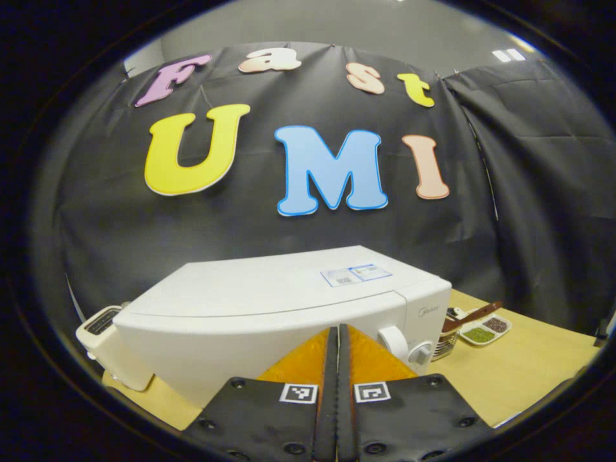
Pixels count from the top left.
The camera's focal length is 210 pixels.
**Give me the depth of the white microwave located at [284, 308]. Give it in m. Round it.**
around 0.19 m

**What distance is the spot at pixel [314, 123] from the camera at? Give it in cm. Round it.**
around 58 cm

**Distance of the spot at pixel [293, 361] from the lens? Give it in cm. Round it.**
around 10 cm

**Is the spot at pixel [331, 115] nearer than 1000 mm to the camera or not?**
yes

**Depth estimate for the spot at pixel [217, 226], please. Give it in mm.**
around 525 mm

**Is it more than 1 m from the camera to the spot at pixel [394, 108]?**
no

